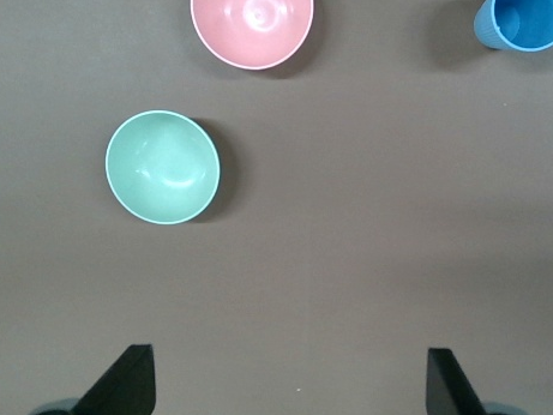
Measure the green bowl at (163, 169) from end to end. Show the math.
Physical span: about 13.4 cm
Opposite edges: (163, 110), (163, 223)
Span in pixels = 223 - 110 = 113 px
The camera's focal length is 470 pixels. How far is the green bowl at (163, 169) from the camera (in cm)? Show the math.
Distance = focal length * physical span / span in pixels = 470 * 13.4 / 113 = 55.7 cm
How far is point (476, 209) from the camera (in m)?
0.597
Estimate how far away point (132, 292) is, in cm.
62.9
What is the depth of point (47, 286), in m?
0.630
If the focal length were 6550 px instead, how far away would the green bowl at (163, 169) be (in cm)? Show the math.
Distance = focal length * physical span / span in pixels = 6550 * 13.4 / 113 = 776.7 cm
